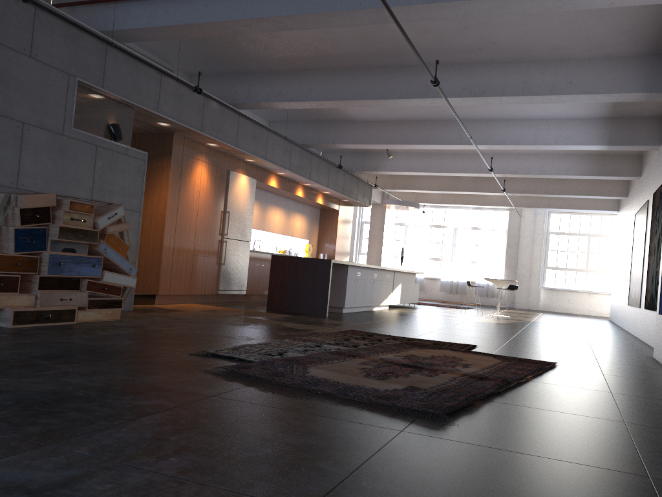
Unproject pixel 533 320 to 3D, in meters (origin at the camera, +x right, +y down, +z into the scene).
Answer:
(4.47, 1.48, 14.34)

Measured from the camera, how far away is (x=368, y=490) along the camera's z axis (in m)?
2.02

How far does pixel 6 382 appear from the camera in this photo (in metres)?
3.12

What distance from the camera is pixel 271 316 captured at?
8.75 metres

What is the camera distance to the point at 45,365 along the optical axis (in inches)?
144

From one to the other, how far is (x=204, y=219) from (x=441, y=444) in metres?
8.00

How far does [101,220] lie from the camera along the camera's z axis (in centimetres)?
609

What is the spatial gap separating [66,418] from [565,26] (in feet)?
22.4

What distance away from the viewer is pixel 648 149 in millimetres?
10362

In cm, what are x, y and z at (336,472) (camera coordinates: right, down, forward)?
(-7, 80, 217)

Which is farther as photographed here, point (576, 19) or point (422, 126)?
point (422, 126)

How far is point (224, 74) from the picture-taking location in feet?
32.2

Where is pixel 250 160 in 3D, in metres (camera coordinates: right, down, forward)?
(-1.99, -1.90, 10.85)

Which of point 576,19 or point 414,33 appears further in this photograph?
point 414,33

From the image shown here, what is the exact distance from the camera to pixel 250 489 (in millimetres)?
1930

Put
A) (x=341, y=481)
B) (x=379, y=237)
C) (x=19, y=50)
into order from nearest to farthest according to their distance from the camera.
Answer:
(x=341, y=481) → (x=19, y=50) → (x=379, y=237)

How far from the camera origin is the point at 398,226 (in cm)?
2364

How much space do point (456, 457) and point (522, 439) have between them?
56 centimetres

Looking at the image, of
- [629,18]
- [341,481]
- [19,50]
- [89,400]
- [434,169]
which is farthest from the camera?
[434,169]

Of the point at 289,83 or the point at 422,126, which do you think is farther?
the point at 422,126

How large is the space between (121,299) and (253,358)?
2715 millimetres

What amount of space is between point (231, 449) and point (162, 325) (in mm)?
4350

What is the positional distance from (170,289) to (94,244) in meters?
3.10
